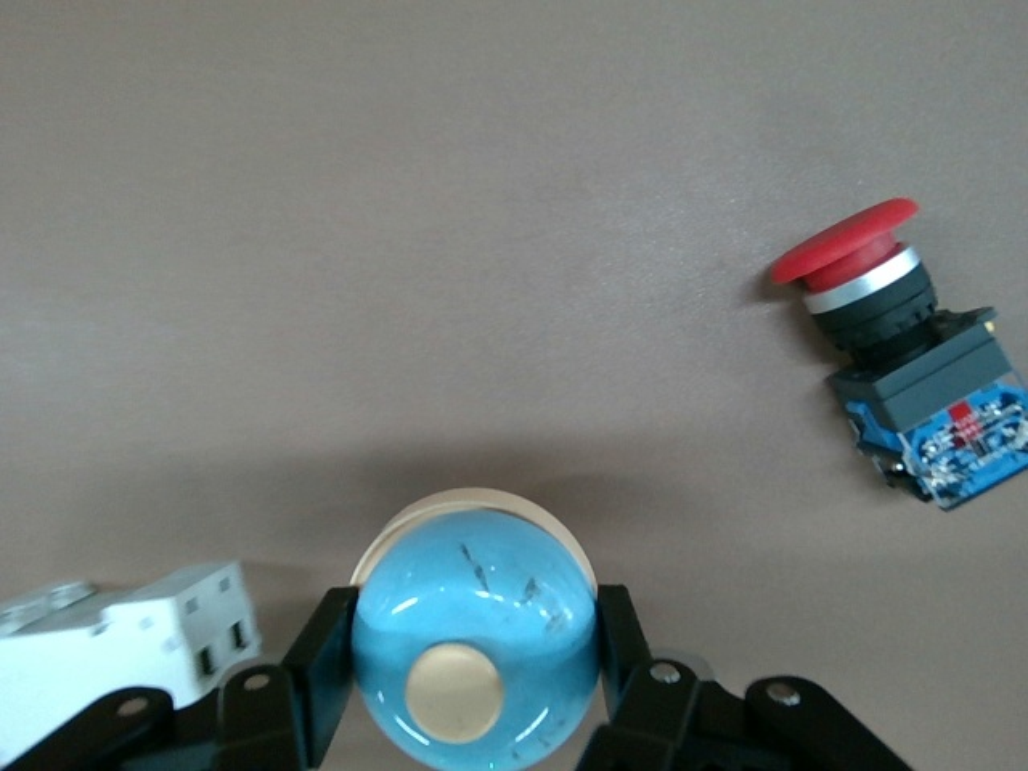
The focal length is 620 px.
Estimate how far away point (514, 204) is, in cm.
19.2
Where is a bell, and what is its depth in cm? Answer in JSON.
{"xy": [473, 651], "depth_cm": 12.4}
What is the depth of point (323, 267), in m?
0.198
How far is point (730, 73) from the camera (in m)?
0.185
